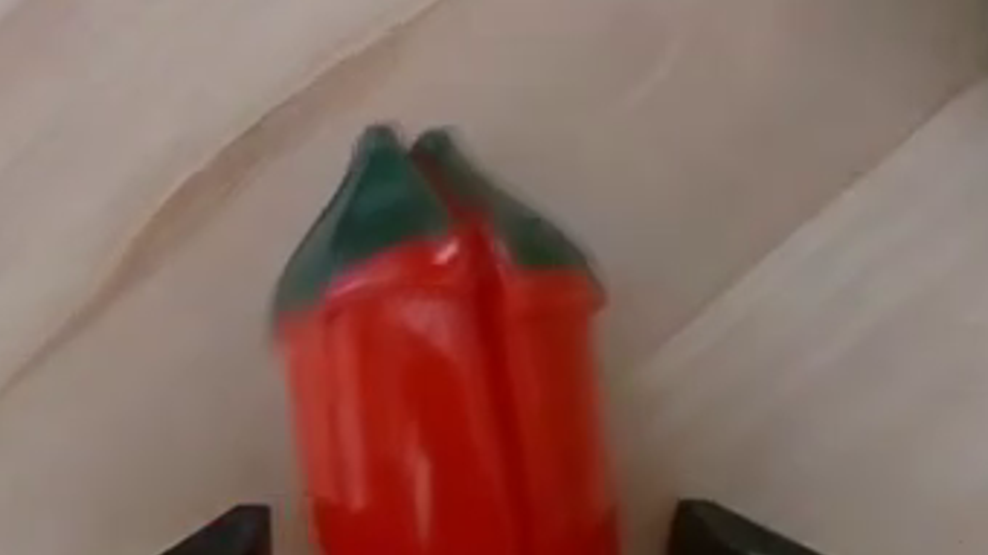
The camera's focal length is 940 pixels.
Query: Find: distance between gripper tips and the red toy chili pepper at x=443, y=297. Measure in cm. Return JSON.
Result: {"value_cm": 3.8}
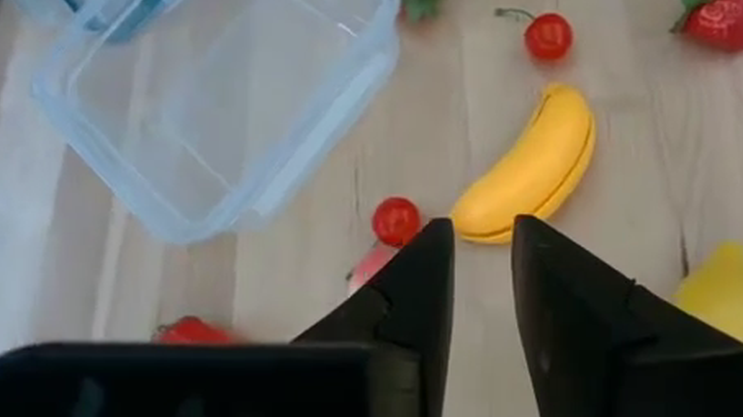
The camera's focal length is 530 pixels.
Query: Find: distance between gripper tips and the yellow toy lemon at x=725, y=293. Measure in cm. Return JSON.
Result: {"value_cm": 14.7}
